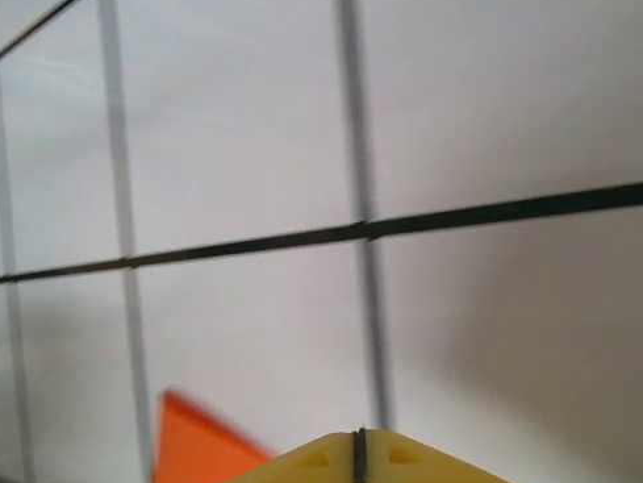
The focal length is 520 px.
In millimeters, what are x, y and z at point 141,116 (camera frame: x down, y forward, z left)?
(-41, 176, 59)

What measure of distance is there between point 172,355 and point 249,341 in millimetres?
37

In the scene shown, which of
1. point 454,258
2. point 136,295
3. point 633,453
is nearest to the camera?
point 633,453

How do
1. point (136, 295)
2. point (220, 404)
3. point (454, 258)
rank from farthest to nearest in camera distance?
1. point (136, 295)
2. point (220, 404)
3. point (454, 258)

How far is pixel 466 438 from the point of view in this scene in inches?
4.13

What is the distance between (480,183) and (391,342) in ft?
0.132

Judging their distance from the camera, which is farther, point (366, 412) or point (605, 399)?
point (366, 412)

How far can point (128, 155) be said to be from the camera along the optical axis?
0.181m

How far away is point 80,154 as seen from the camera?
202 millimetres

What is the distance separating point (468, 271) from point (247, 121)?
0.075 metres

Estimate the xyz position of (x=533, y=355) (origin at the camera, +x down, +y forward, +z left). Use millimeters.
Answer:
(22, 96, -41)

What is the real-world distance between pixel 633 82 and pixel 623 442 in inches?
2.45

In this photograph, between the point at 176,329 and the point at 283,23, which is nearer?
the point at 283,23

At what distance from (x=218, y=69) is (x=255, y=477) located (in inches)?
4.55

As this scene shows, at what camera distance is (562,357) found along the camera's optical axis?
9.3 cm

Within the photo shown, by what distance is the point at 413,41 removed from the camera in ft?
0.368

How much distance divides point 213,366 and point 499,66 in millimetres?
112

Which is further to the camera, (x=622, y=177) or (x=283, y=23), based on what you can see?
(x=283, y=23)

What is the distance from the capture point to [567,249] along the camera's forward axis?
9.2cm

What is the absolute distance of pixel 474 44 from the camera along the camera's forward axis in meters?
0.104

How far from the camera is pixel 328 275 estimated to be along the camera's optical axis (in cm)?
12.8

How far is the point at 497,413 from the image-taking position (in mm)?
101

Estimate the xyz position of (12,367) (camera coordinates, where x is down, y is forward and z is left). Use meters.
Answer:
(0.060, 0.249, 0.146)
